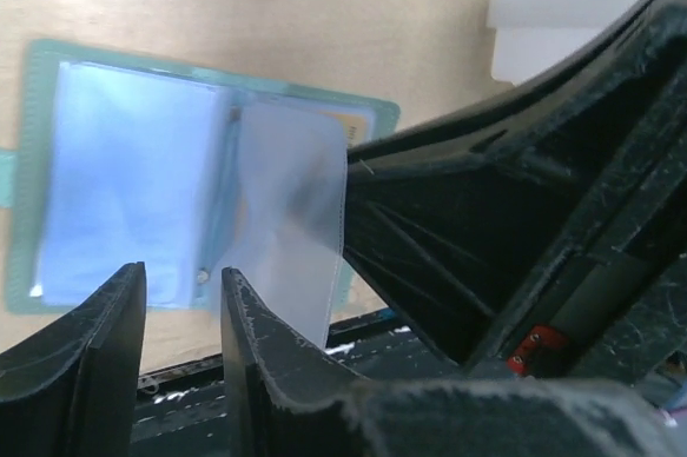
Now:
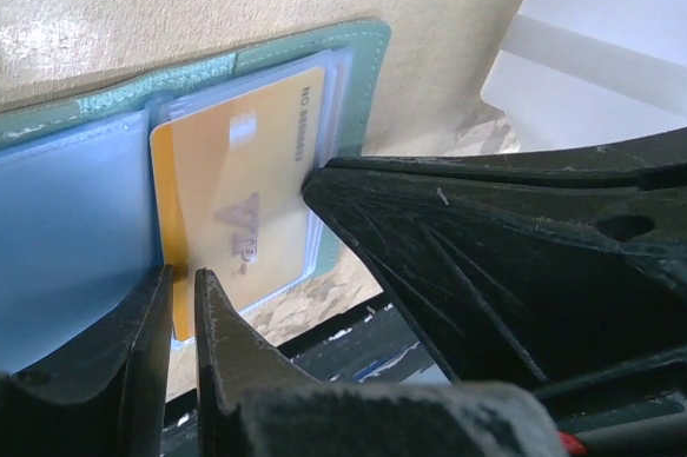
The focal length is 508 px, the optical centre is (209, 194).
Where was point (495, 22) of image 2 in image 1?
[476, 7]
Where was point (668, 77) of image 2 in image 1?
[619, 2]
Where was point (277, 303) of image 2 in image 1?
hidden
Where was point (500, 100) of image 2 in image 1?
[506, 74]
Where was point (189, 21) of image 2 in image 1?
[174, 7]
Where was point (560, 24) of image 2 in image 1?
out of view
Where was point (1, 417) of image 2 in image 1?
on the gripper
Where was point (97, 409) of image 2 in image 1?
on the gripper
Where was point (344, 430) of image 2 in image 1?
on the gripper
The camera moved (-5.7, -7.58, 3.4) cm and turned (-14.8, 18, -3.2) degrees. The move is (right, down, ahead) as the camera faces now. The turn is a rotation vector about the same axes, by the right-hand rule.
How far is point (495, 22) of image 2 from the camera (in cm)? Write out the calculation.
Match in image 1: (476, 7)
Lens distortion: small
Without the rotation = (476, 7) rotated by (14.8, -18, 3.2) degrees = (329, -117)
Shift in x = 329 - 495 = -166 px
Pixels from centre = 329 - 209 = 120 px
Depth = (focal length · move right - pixels from centre · move ahead) / shift = (508 · (-5.7) - 120 · 3.4) / (-166) = (-2895.6 - 408) / (-166) = -3303.6 / (-166) = 19.9 cm
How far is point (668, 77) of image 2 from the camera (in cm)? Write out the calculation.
Match in image 1: (619, 2)
Lens distortion: too large to triangulate
Depth ≈ 16.7 cm
